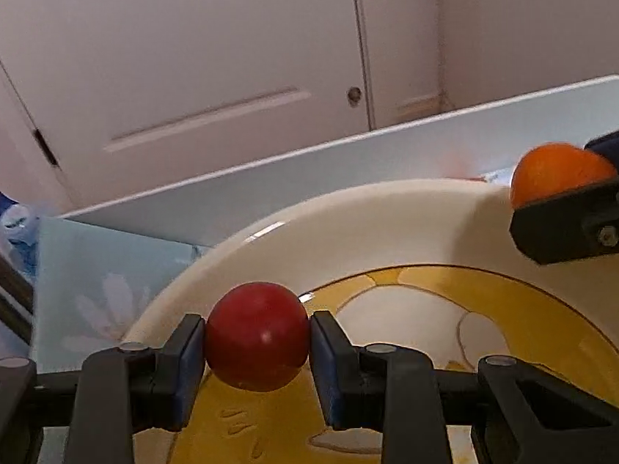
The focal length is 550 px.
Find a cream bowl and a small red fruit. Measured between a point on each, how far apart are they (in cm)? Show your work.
Cream bowl: at (413, 209), depth ≈ 19.2 cm
Small red fruit: at (259, 344), depth ≈ 14.0 cm
Offset in the image plane ≈ 6.5 cm
Depth offset = 19.2 − 14.0 = 5.2 cm
Distance = √(offset in the image plane² + depth offset²) = √(6.5² + 5.2²) = 8.3 cm
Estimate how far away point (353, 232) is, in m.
0.196
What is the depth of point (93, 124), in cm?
120.9
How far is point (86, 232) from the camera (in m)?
0.202
